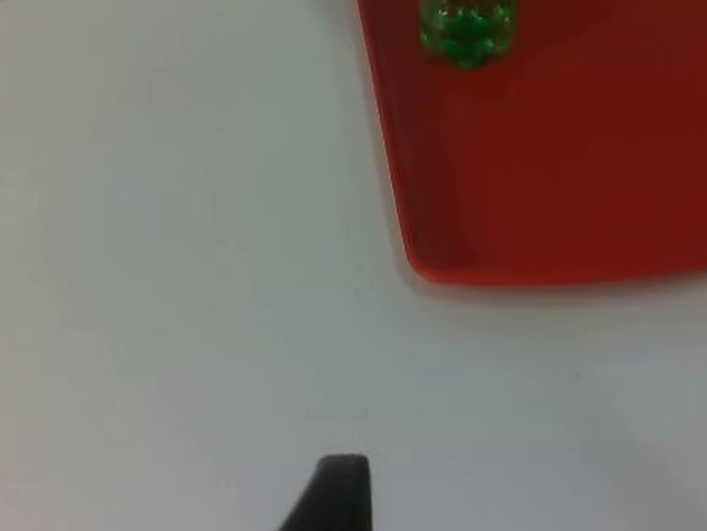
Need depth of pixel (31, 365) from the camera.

The depth of pixel (31, 365) is 49.7 centimetres.

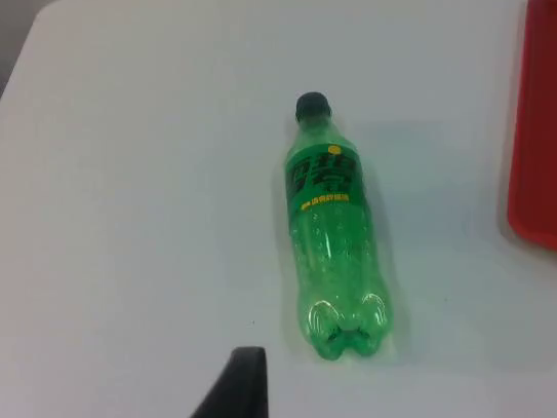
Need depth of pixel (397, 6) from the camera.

The depth of pixel (397, 6) is 69.5 centimetres.

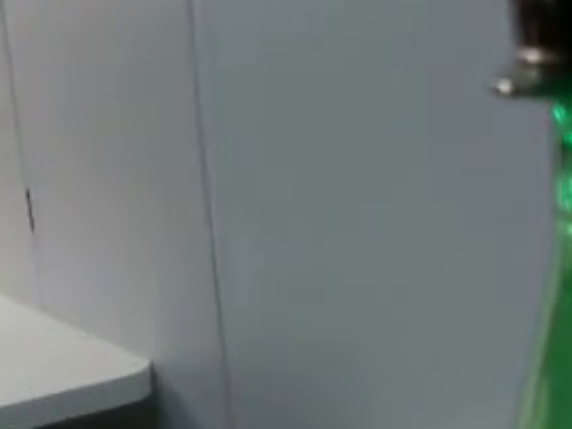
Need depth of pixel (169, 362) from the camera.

The depth of pixel (169, 362) is 105.4 centimetres.

